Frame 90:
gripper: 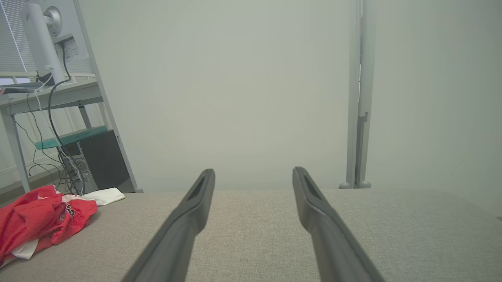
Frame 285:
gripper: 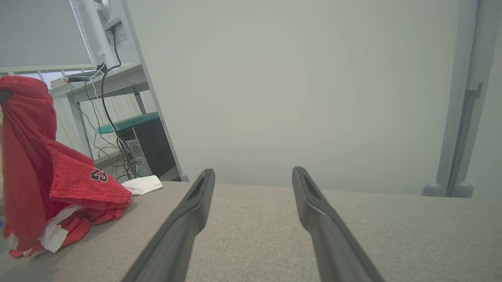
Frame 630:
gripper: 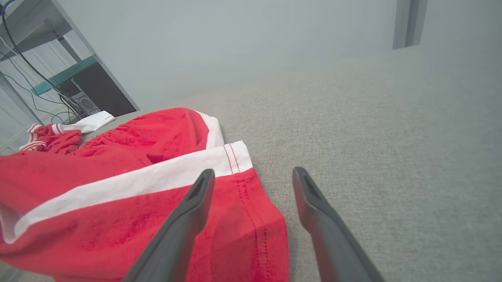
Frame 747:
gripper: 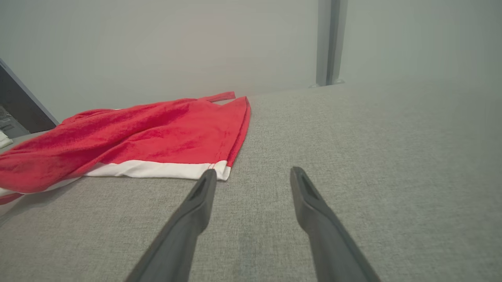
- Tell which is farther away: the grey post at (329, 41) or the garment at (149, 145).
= grey post
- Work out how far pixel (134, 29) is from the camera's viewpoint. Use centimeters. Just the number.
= 48.9
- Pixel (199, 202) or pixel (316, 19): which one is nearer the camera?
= pixel (199, 202)
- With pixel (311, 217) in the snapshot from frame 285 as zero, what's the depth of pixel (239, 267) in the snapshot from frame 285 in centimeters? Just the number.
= 15.0
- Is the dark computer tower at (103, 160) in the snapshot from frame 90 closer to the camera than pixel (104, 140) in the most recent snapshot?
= No.
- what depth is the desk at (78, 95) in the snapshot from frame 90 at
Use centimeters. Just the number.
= 89.7
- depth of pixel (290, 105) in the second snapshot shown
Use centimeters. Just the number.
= 58.6
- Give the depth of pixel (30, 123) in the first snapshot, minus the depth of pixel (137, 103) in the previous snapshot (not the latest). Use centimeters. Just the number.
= 113.7
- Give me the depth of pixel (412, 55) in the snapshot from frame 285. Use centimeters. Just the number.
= 43.0
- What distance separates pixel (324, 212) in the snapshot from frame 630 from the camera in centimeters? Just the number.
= 7.7
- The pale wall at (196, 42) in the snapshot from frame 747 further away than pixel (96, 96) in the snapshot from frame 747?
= No.
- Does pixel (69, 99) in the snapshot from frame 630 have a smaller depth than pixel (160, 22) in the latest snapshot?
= No.
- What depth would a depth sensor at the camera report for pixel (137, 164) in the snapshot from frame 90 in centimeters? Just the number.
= 87.7
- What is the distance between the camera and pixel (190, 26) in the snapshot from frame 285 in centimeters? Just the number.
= 61.3
